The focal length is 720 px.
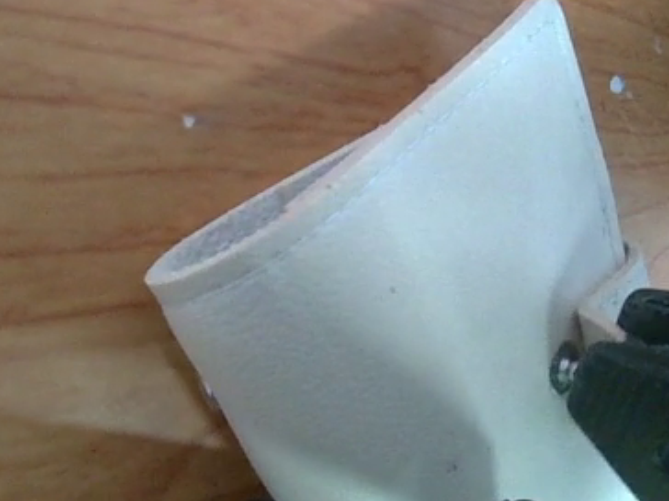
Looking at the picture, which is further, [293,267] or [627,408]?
[627,408]

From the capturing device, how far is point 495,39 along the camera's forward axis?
3.81 inches

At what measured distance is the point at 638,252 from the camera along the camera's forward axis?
120 millimetres

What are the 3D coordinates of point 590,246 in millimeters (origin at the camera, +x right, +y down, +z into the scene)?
(41, -1, 111)

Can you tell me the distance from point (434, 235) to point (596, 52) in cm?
7.4

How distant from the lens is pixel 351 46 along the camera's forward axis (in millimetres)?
99

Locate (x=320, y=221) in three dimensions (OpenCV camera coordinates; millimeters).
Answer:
(-1, -3, 75)

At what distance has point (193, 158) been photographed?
8.6cm

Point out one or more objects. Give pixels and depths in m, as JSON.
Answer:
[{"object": "card holder", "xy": [401, 336], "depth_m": 0.082}]

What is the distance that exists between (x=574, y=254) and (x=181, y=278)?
0.206 ft

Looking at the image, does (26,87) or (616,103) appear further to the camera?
(616,103)

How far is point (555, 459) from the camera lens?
10.8 centimetres

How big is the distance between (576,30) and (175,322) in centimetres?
9.6

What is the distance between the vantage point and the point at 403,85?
0.106 m

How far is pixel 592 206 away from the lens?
4.38 inches

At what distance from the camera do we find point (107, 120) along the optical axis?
0.259 ft

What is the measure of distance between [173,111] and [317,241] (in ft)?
0.079

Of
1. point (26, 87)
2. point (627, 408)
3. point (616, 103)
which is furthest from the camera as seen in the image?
point (616, 103)
